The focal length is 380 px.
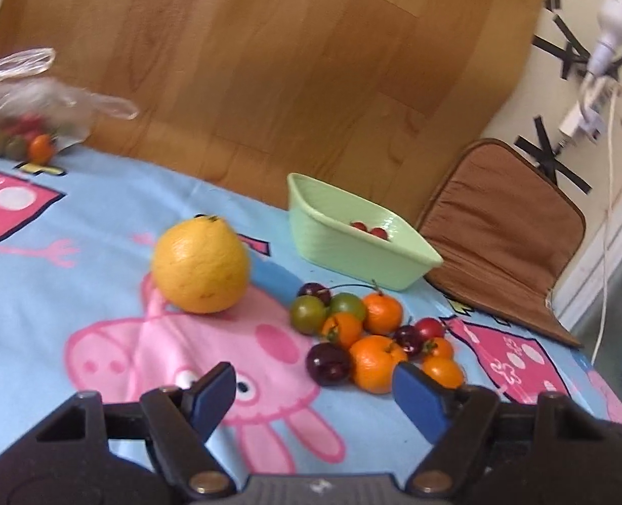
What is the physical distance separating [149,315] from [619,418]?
0.597 m

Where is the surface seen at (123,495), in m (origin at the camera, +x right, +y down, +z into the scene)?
(-0.033, 0.041, 0.049)

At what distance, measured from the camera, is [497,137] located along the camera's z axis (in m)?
0.526

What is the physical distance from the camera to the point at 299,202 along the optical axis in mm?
358

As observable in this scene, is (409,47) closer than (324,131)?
Yes

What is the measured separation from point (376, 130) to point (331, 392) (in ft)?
1.265

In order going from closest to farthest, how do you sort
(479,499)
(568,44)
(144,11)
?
(479,499) → (144,11) → (568,44)

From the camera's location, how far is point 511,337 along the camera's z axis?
43.6 centimetres

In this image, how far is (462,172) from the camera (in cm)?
53.4

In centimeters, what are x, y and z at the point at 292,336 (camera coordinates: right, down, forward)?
(-1.3, 5.8, 25.7)

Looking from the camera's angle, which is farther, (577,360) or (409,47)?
(577,360)

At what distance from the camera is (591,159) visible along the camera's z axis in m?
0.558

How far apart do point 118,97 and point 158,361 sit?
0.406 metres

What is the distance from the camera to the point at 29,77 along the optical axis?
0.296 metres

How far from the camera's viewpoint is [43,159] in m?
0.310

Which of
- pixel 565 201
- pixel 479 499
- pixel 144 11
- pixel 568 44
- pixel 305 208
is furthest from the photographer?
pixel 565 201

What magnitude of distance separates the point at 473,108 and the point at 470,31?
0.115m

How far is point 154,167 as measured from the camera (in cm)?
42.1

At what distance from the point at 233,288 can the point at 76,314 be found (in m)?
0.098

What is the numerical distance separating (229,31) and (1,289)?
1.278 ft

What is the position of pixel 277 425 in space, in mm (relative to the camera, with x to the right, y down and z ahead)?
(-18, 92, 185)

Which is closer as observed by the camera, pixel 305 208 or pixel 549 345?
pixel 305 208

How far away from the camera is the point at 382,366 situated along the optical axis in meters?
0.227
